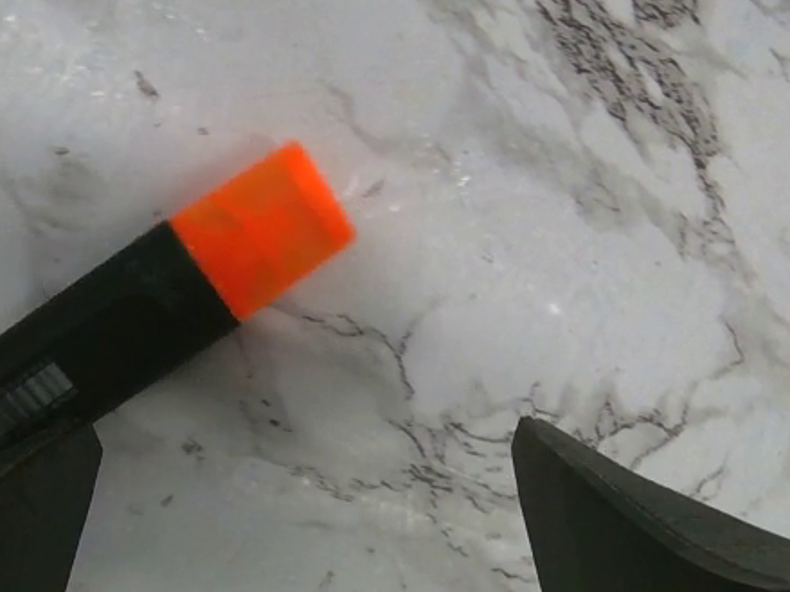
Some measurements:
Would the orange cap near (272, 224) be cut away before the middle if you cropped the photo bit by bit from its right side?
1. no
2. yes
1.
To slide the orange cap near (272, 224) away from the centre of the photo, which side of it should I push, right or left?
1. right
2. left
1.
